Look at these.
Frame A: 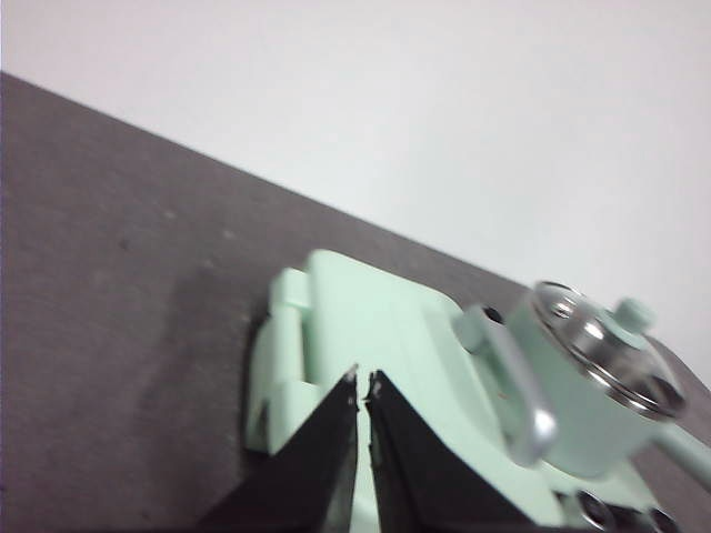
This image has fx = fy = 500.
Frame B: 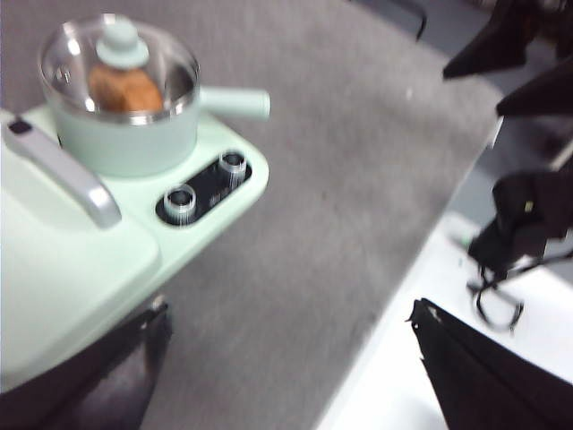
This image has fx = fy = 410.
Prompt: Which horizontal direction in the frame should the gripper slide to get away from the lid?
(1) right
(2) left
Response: 1

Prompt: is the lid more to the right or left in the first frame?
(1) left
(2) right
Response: 2

